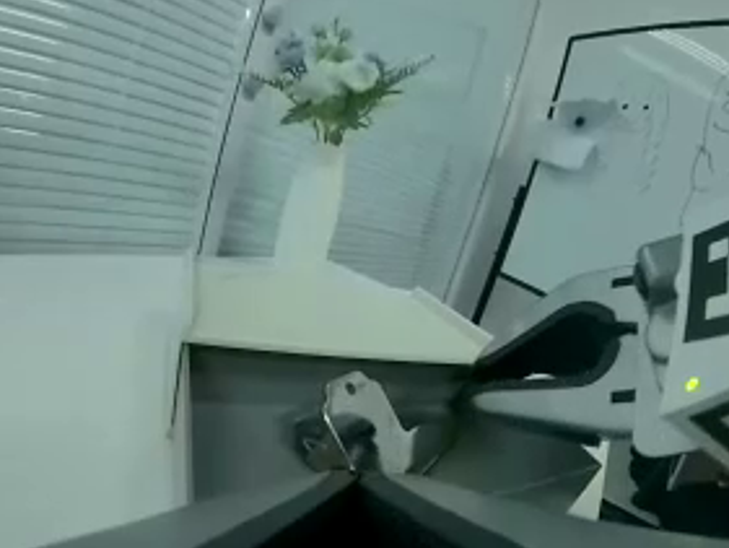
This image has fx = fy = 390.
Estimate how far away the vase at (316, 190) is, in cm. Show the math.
Real size ~ 15.3 cm
Opposite edges: (299, 260), (328, 144)
Size in pixels = sqrt((328 - 299)**2 + (260 - 144)**2) = 120 px
Depth = focal length * real size / size in pixels = 390 * 15.3 / 120 = 49.7 cm
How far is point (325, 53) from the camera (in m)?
0.444
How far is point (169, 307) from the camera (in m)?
0.402
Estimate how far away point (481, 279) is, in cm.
142.2
